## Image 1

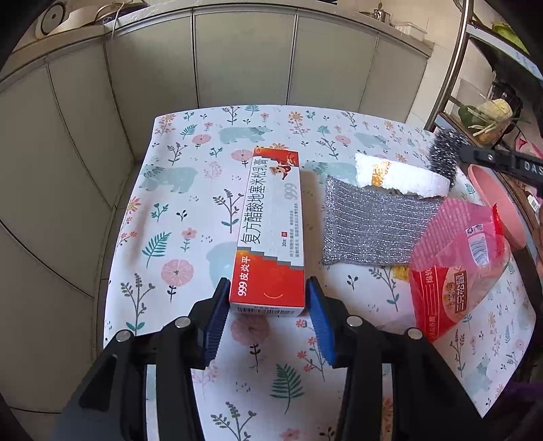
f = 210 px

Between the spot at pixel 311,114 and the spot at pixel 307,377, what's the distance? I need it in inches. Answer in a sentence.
They're about 12 inches apart.
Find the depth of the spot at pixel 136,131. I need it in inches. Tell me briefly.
Roughly 30 inches.
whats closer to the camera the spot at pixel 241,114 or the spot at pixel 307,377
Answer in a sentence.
That would be the spot at pixel 307,377.
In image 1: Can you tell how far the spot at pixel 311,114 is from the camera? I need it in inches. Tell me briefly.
10 inches, roughly.
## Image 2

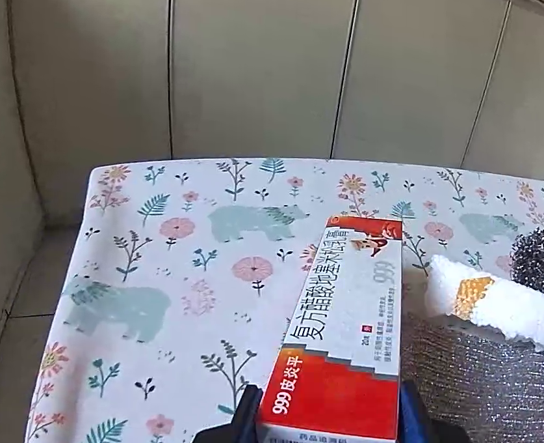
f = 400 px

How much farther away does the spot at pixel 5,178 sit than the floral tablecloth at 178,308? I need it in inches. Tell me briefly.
Approximately 22 inches.
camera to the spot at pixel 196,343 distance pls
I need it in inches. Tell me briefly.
Roughly 7 inches.
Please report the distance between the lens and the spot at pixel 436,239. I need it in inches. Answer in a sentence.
I'd estimate 10 inches.
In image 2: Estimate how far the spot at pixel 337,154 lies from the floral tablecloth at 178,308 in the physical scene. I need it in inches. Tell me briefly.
Straight line: 34 inches.
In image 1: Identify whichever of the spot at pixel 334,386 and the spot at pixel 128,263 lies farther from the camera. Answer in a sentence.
It would be the spot at pixel 128,263.
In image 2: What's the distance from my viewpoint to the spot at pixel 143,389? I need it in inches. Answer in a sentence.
It's 6 inches away.
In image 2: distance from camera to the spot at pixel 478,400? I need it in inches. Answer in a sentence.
I'd estimate 6 inches.
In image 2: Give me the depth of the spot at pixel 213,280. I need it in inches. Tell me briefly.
9 inches.
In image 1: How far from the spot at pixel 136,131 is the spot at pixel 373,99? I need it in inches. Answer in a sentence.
That's roughly 47 inches.
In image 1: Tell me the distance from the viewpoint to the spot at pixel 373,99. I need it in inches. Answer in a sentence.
I'd estimate 33 inches.
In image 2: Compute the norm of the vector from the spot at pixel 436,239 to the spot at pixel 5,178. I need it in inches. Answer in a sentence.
My estimate is 34 inches.
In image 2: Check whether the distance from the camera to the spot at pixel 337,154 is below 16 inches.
no
